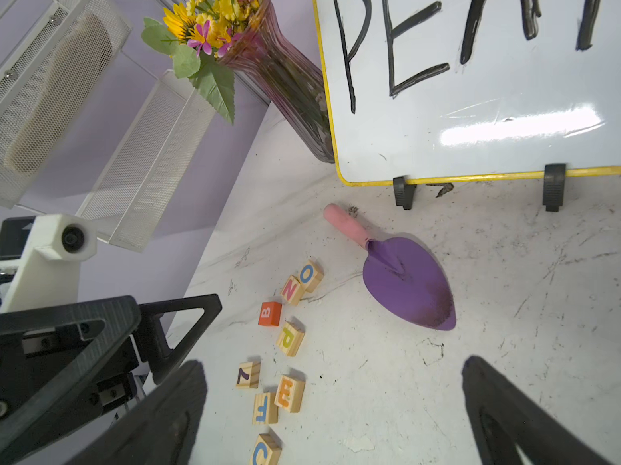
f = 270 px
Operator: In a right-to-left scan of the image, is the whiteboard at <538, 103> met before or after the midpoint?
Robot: before
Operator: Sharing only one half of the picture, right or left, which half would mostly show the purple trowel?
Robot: right
